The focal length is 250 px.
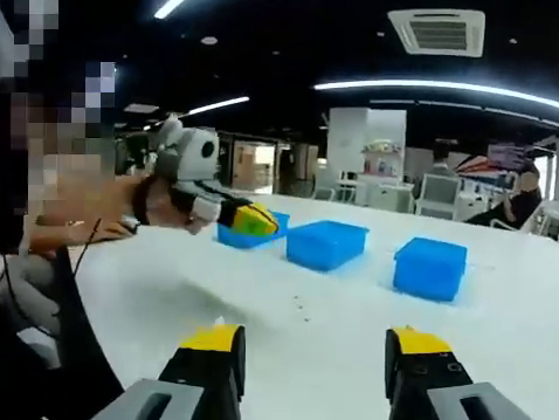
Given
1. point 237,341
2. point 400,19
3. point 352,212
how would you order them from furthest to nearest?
1. point 400,19
2. point 352,212
3. point 237,341

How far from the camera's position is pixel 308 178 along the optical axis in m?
4.471

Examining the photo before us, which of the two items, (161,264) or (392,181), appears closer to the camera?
(161,264)

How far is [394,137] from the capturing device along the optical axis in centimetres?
375.1

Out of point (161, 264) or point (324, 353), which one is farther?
point (161, 264)

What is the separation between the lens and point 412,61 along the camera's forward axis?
97.97 inches

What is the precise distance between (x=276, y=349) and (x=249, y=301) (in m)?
0.107

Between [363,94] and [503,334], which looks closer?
[503,334]

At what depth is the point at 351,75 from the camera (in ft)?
10.957

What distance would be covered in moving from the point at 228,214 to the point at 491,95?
483.7cm

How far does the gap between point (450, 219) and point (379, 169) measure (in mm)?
1831

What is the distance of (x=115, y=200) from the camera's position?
0.279m

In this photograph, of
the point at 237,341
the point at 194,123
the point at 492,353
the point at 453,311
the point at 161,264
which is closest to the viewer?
the point at 237,341

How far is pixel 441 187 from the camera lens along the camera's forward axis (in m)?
2.238

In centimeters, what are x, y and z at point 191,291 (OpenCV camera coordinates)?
(-13.6, 12.1, 34.1)

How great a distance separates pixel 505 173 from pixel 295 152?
3.525 metres

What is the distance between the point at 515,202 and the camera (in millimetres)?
1376

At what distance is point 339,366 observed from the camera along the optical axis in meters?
0.200

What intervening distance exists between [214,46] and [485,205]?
418.8 cm

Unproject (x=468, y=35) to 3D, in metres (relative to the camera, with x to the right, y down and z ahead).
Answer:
(1.741, -1.748, 1.396)

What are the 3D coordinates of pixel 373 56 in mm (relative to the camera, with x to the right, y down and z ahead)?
(1179, -2071, 2656)

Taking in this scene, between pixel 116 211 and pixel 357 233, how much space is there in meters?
0.448

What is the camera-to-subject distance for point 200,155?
298 mm
